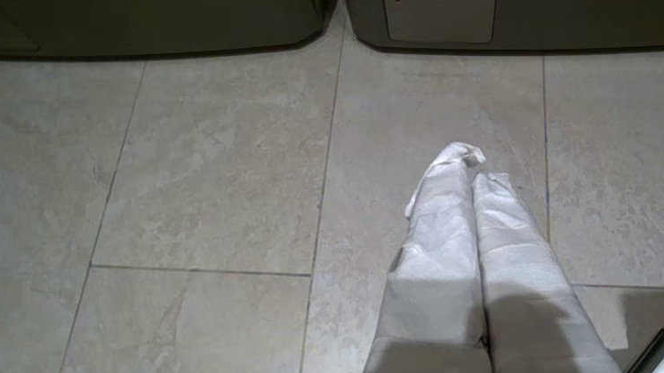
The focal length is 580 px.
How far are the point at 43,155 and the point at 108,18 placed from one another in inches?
10.68

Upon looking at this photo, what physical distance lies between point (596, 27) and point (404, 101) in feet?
1.102

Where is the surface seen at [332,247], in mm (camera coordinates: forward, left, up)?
(913, 0, -95)

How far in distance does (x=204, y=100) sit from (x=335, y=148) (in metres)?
0.264

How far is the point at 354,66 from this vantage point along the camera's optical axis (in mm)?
1049

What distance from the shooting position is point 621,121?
0.902 metres

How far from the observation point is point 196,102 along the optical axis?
107.9 cm

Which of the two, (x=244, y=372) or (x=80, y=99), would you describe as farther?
(x=80, y=99)

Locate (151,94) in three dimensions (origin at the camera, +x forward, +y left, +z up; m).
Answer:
(1.104, 0.322, 0.166)

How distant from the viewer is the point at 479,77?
0.988m

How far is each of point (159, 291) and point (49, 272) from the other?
0.195m

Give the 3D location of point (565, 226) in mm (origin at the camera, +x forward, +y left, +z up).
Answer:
(849, -357, -59)

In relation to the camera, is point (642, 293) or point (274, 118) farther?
point (274, 118)

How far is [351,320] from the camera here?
858 mm

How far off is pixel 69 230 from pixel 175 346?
28.6cm

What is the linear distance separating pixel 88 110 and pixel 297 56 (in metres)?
0.387

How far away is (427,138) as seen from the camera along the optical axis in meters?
0.960

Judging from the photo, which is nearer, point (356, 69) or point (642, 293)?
point (642, 293)

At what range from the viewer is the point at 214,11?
3.236 feet

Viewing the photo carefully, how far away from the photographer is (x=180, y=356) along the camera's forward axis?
0.892m

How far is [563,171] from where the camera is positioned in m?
0.886
